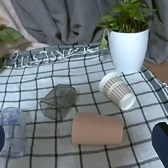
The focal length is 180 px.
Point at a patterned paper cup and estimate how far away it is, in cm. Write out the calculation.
Position in the image: (117, 91)
Edges: (103, 77), (132, 105)
Apparent size = sqrt((132 - 103)**2 + (105 - 77)**2) = 40 px
Physical size ~ 10.9 cm
Distance = focal length * physical size / apparent size = 180 * 10.9 / 40 = 49.0 cm
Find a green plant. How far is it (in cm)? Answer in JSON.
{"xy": [129, 44], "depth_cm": 53.4}
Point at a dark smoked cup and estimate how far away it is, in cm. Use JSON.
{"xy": [59, 101], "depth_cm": 52.9}
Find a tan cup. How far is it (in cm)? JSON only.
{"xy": [97, 129], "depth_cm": 35.5}
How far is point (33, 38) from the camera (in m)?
0.77
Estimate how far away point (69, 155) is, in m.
0.37
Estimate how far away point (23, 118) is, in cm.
42.5
